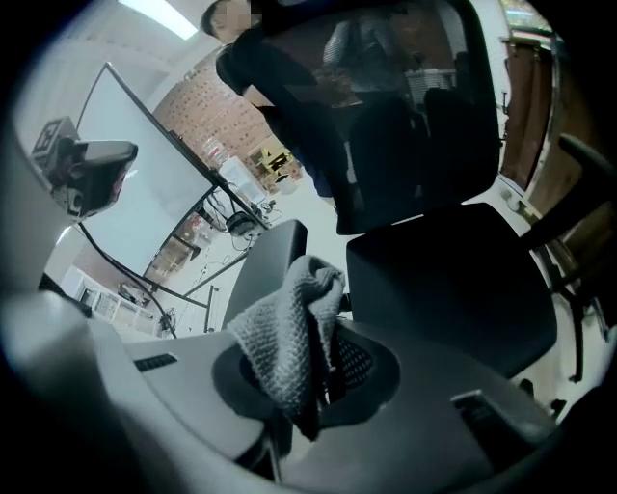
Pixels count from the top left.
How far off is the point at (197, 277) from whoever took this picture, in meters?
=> 2.48
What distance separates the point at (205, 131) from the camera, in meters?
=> 2.14
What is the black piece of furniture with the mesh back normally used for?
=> Sitting on
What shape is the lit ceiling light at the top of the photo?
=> It is a long, narrow rectangle.
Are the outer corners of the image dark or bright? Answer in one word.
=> Dark
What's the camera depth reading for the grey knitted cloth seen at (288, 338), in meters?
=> 0.07
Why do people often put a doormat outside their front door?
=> It lets people wipe dirt and water off their shoes before going inside.
